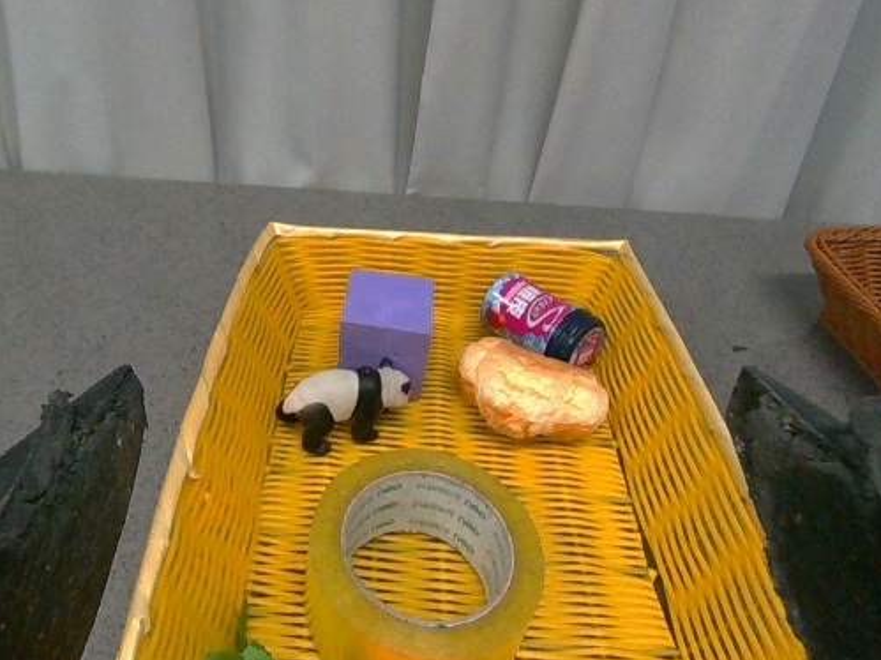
In image coordinates, the gripper lies on the following side of the golden-brown bread roll: left.
Compared with the yellow tray near 657,572, the jaws are further to the left in the image.
The vertical direction in the picture that takes the golden-brown bread roll to the yellow tray near 657,572 is down.
